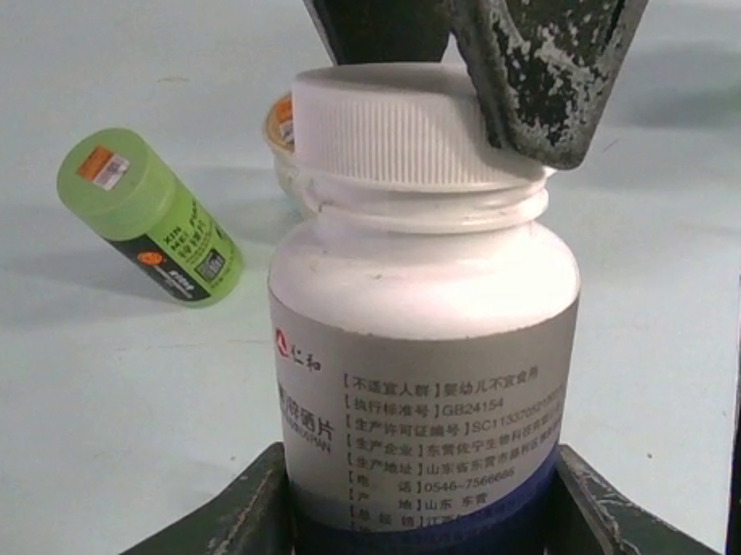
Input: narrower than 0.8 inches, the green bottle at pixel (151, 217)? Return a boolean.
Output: False
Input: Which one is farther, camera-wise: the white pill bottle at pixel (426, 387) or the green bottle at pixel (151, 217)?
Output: green bottle
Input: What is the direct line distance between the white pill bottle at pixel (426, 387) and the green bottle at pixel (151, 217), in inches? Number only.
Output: 11.4
